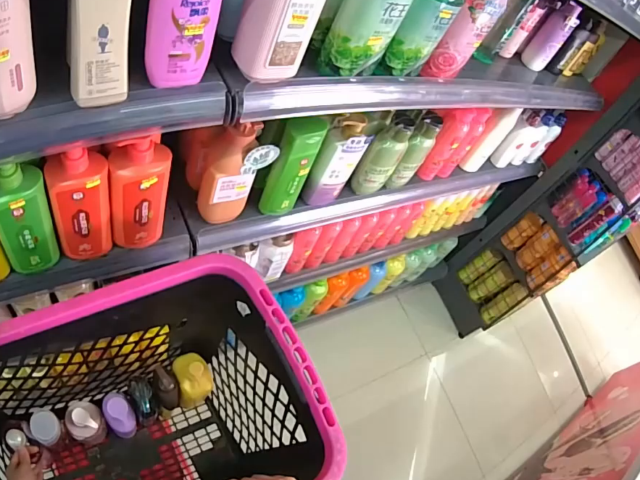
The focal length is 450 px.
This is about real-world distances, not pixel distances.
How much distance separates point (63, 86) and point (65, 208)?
7.87 inches

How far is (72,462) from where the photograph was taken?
2.480ft

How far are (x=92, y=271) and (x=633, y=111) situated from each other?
1516 mm

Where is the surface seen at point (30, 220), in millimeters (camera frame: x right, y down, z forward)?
(-387, -32, 509)

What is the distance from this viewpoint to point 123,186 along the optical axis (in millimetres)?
562

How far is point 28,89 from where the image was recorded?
1.192 feet

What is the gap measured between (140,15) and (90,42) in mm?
63

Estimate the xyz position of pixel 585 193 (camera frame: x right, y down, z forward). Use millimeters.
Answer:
(914, -168, 1324)

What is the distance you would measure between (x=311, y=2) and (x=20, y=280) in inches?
23.81

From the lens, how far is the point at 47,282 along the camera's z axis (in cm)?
64.3

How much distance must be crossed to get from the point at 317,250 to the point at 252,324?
471 mm

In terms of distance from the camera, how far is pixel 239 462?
32.55 inches

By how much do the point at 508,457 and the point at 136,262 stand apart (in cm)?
169.3

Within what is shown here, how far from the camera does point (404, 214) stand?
1233mm

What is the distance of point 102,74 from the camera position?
14.96 inches

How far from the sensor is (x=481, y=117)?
37.35 inches

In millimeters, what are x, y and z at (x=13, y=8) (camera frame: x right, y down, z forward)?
(-253, -207, 276)

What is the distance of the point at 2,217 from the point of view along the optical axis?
18.54 inches
